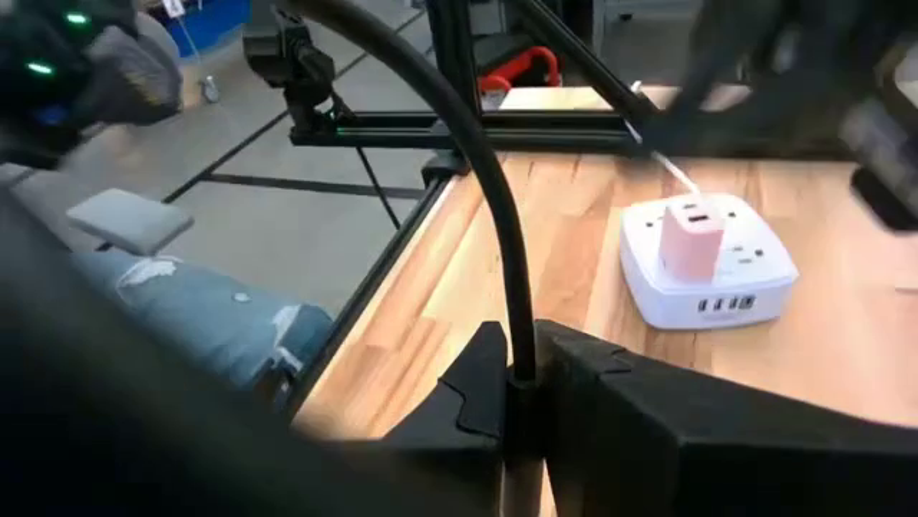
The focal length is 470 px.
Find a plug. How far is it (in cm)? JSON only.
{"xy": [693, 221], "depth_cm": 29.0}
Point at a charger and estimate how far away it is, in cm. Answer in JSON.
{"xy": [709, 267], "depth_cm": 30.2}
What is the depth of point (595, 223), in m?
0.44
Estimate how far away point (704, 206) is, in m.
0.29
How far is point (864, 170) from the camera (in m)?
0.20
